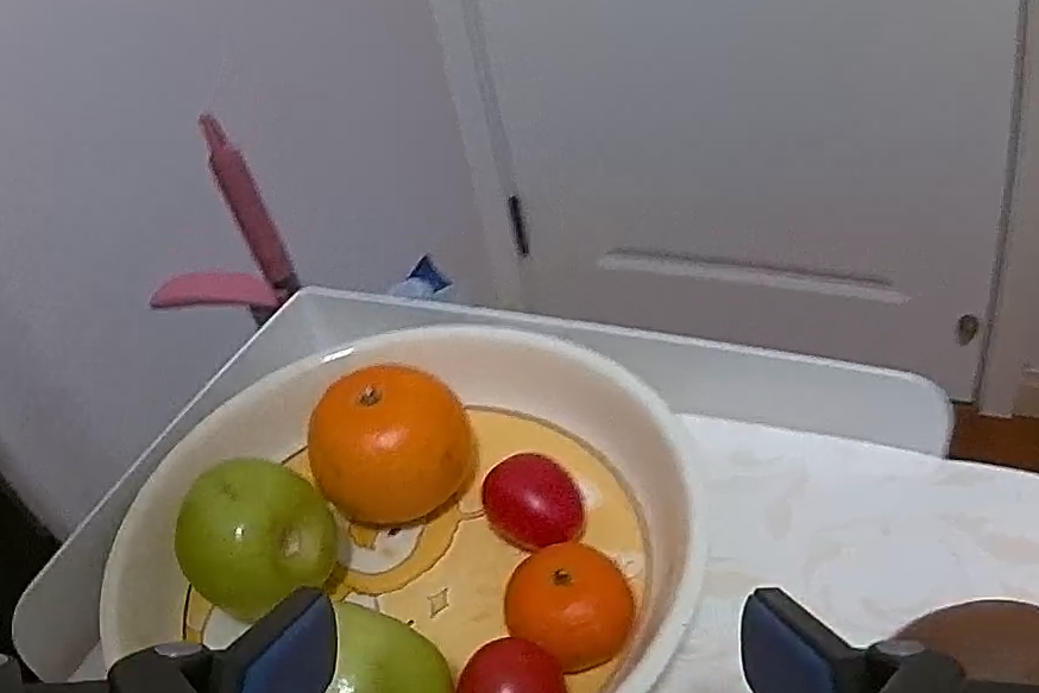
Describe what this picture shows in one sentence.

A round cream bowl holding green, orange and red fruit sits on a white surface with a raised rim, with gripper fingers at the bottom edge and a pale wall and door behind.

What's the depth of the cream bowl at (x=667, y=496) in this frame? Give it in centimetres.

28.3

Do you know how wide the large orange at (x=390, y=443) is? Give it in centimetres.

5.9

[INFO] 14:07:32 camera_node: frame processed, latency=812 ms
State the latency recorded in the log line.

812 ms

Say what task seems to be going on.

Possibly picking or placing fruit

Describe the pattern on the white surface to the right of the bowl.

Faint marble-like veining

